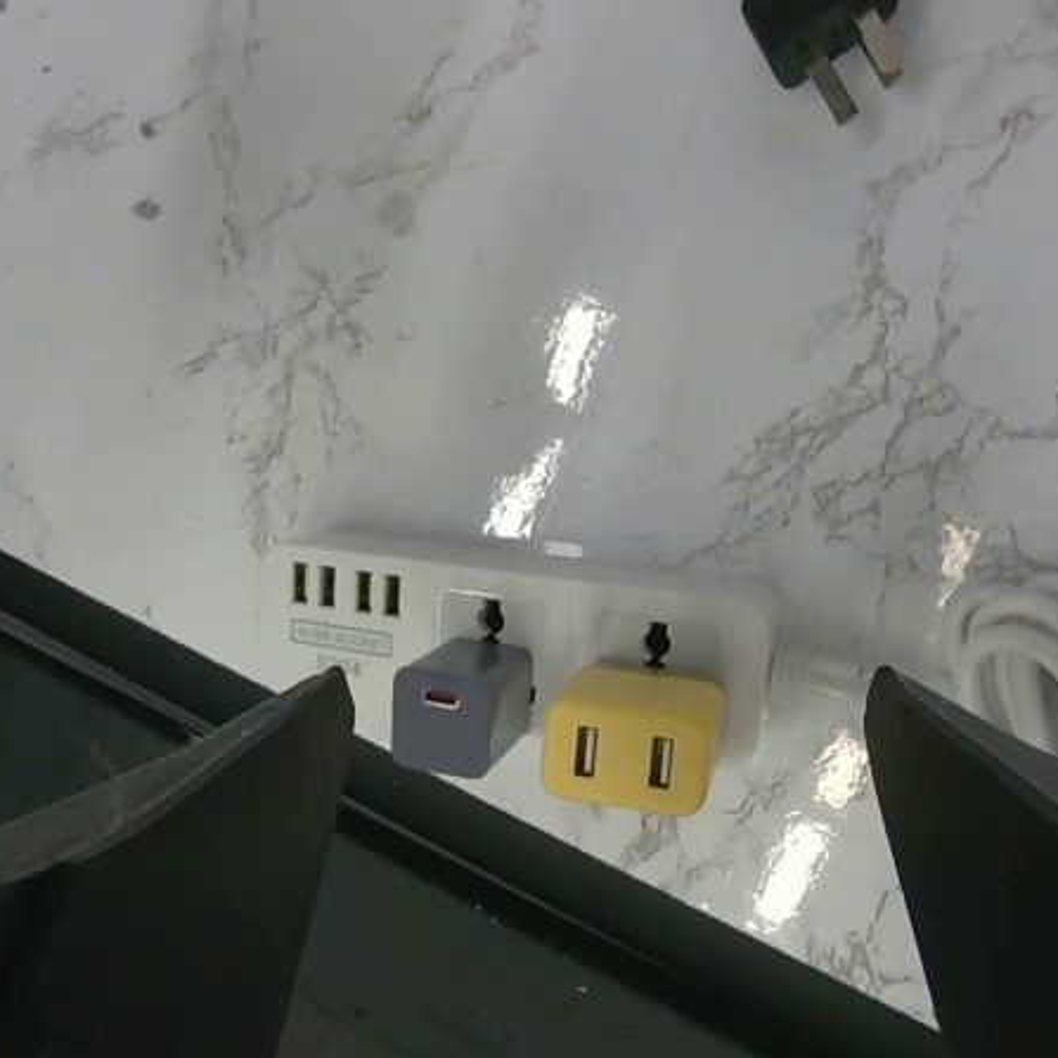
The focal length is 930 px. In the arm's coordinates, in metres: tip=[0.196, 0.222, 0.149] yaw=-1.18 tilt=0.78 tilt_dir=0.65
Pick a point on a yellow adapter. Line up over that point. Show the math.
Yellow adapter: at (633, 734)
Where the gripper would land: (706, 599)
Offset right in the image ≈ -0.011 m
Offset up in the image ≈ -0.026 m
Image right, in the arm's axes = (cos(yaw), sin(yaw)) = (cos(-1.18), sin(-1.18)) = (0.381, -0.925)
Image up, in the arm's axes = (-sin(yaw), cos(yaw)) = (0.925, 0.381)
Move = offset right * image right + offset up * image up = -0.011 * (0.381, -0.925) + (-0.026) * (0.925, 0.381) = (-0.028, 0.000) m
Goal = tip + move = (0.196, 0.222) + (-0.028, 0.000) = (0.168, 0.222) m
Length of the move = sqrt((-0.028)^2 + 0.000^2) = 0.028 m
Already lined up (within 0.02 m)? 0.028 >= 0.02, so no
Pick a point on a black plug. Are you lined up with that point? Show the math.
Black plug: at (801, 34)
Where the gripper would land: (706, 599)
Offset right in the image ≈ 0.024 m
Offset up in the image ≈ 0.142 m
Image right, in the arm's axes = (cos(yaw), sin(yaw)) = (cos(-1.18), sin(-1.18)) = (0.381, -0.925)
Image up, in the arm's axes = (-sin(yaw), cos(yaw)) = (0.925, 0.381)
Move = offset right * image right + offset up * image up = 0.024 * (0.381, -0.925) + 0.142 * (0.925, 0.381) = (0.140, 0.032) m
Goal = tip + move = (0.196, 0.222) + (0.140, 0.032) = (0.336, 0.254) m
Length of the move = sqrt(0.140^2 + 0.032^2) = 0.144 m
Lined up (within 0.02 m)? 0.144 >= 0.02, so no
